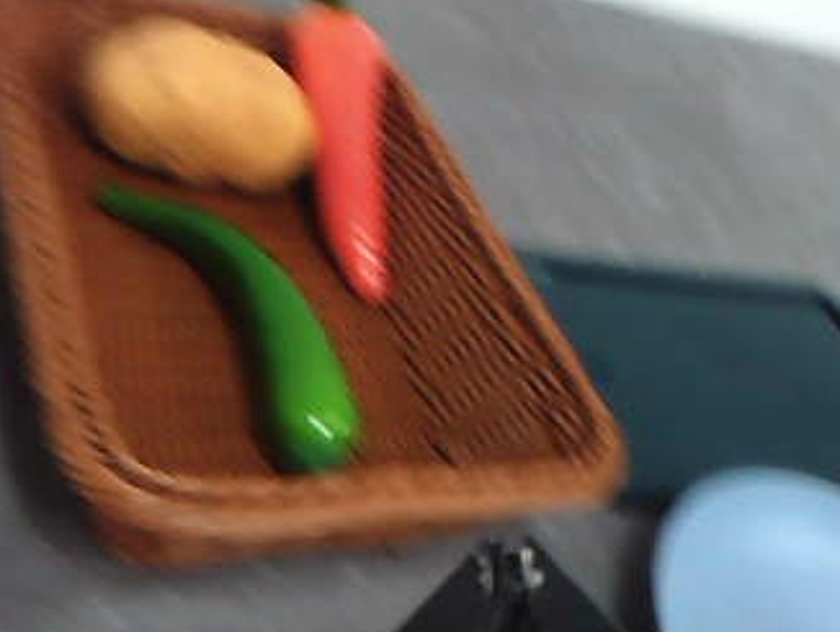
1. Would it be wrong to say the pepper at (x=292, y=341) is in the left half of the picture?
No
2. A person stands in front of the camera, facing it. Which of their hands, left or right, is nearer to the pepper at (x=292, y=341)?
Right
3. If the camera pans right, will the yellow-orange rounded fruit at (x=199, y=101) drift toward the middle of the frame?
No
